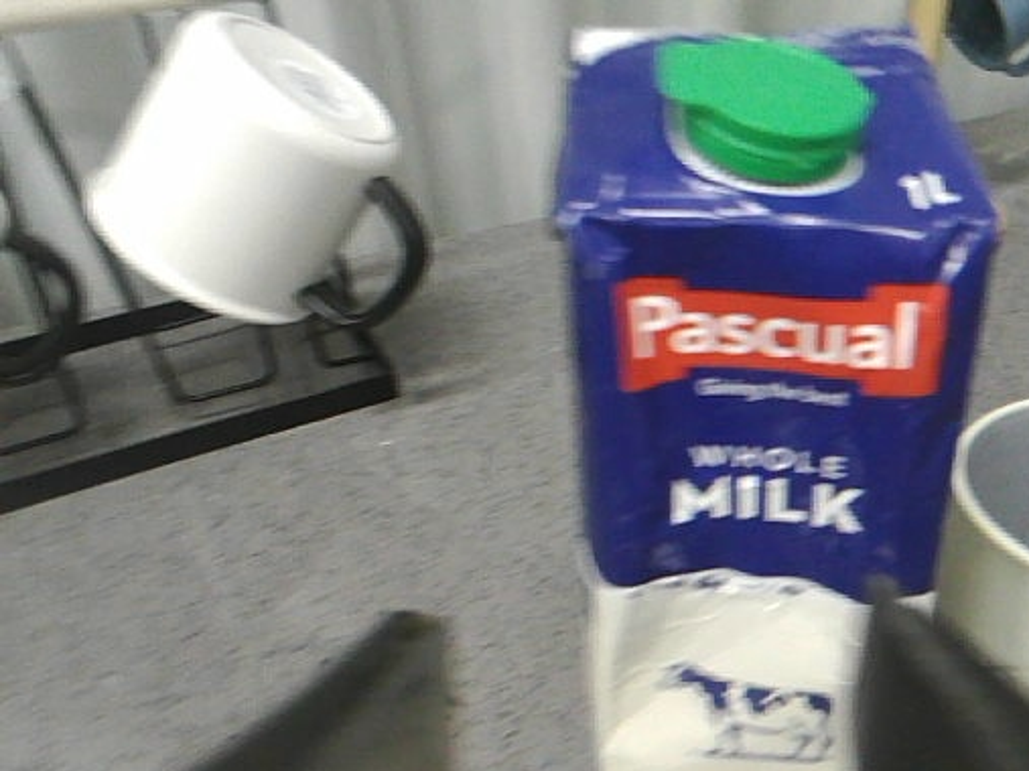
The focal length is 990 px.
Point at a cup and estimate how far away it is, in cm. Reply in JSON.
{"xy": [250, 157], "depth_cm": 35.1}
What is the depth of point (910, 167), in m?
0.16
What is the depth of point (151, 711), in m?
0.33
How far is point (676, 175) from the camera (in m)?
0.16
